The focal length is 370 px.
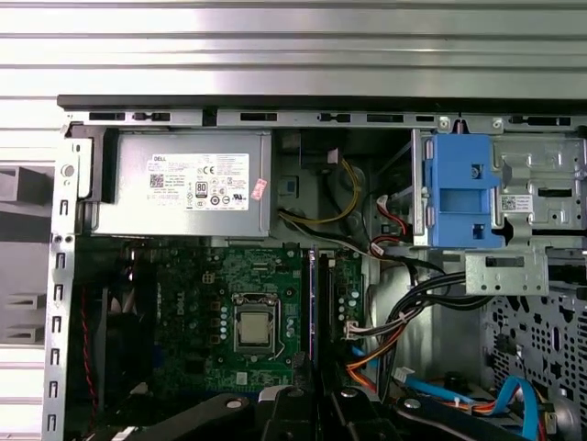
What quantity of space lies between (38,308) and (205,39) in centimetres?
36.6

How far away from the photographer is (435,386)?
0.36m

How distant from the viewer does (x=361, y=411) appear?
0.09 metres

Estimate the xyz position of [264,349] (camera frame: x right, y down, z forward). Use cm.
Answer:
(-3.0, 13.5, 39.6)

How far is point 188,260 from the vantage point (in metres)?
0.41

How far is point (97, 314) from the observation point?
0.877 ft

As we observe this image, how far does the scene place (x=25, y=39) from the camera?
1.465ft

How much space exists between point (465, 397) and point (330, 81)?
370 mm

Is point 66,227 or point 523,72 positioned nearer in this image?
point 66,227

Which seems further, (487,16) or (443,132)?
(487,16)

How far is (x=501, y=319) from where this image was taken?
0.39 metres

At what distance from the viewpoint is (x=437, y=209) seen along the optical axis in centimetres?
25.6

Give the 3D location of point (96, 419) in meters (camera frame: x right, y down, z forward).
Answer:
(-0.146, 0.145, 0.268)

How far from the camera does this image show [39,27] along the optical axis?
44.8cm

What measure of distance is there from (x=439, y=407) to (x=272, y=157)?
0.22 metres

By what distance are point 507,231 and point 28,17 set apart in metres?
0.58

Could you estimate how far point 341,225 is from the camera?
0.42 m

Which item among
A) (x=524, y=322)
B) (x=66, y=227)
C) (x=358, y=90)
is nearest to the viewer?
(x=66, y=227)

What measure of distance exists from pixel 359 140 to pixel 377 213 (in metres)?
0.12

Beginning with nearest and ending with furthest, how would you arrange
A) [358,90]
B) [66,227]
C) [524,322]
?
[66,227] < [524,322] < [358,90]

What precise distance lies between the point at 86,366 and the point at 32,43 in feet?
1.36

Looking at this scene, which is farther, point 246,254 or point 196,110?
point 246,254

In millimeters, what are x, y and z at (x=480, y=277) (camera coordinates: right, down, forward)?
(135, 38, 260)
